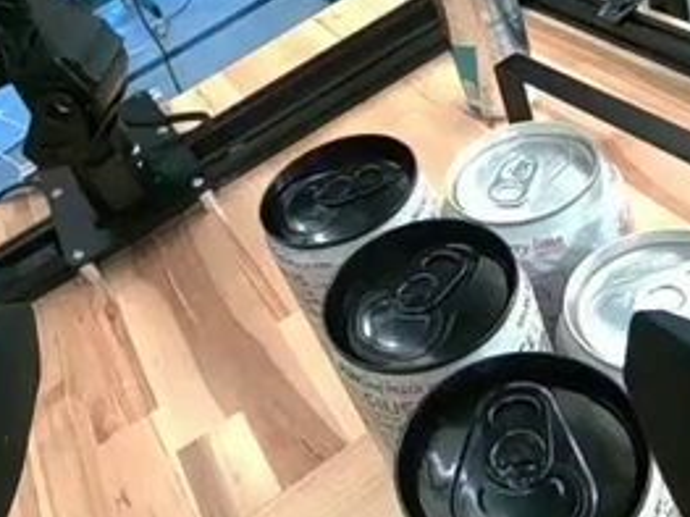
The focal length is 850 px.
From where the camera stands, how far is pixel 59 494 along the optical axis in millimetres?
501

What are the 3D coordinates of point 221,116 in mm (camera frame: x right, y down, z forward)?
(-108, -124, 728)

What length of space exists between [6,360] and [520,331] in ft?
0.495

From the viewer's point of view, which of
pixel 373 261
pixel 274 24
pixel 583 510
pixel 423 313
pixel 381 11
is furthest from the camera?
pixel 274 24

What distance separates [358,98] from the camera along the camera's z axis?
0.696 metres

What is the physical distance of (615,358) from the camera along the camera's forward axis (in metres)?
0.236

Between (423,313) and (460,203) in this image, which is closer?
(423,313)

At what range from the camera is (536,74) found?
12.79 inches

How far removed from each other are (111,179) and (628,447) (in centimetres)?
52.4

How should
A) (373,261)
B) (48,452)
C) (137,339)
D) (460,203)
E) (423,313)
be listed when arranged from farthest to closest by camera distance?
(137,339)
(48,452)
(460,203)
(373,261)
(423,313)

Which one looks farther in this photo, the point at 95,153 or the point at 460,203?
the point at 95,153

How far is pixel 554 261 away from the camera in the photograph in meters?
0.289

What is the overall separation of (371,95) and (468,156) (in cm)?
38.6

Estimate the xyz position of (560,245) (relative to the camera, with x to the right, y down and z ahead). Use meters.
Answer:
(0.070, -0.005, 0.287)

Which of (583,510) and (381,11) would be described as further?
(381,11)

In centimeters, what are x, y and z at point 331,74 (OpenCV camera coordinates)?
(-1.2, -15.8, 72.2)

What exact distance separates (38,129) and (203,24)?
8.544ft

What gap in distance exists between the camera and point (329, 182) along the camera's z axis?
283 mm

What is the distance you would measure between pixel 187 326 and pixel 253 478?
0.466 feet

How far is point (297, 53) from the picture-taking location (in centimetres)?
78.8

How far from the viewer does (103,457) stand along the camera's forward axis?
0.510 metres

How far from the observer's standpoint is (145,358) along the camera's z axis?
1.840 ft

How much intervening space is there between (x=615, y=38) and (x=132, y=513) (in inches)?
18.30
